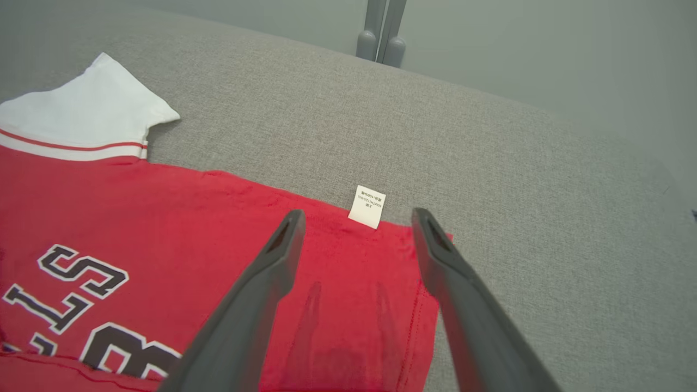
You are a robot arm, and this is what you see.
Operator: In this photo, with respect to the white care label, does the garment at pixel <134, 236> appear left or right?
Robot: left
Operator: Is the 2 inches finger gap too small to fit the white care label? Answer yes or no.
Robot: No.
